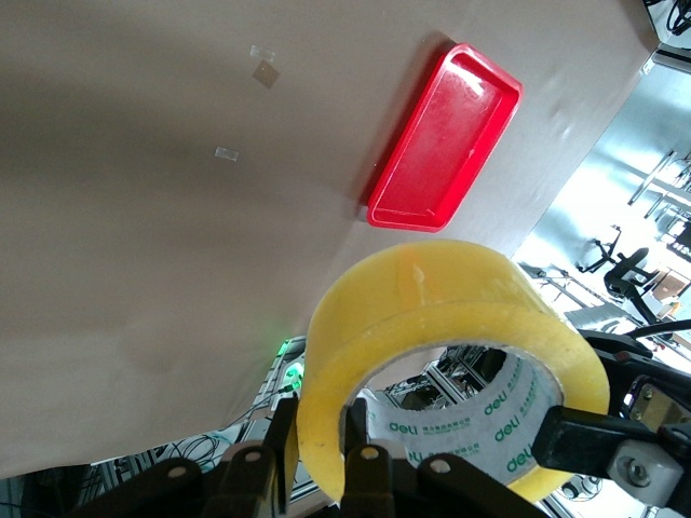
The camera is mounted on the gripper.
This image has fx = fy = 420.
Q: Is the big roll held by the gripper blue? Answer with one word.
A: No
Q: From the camera, how far is the tape at [432, 302]? In millimetres, please.
A: 122 millimetres
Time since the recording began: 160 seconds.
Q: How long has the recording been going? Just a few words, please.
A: 160 seconds
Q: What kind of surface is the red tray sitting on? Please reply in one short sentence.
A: It is sitting on a plain, brownish-grey tabletop.
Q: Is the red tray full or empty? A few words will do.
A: It is empty
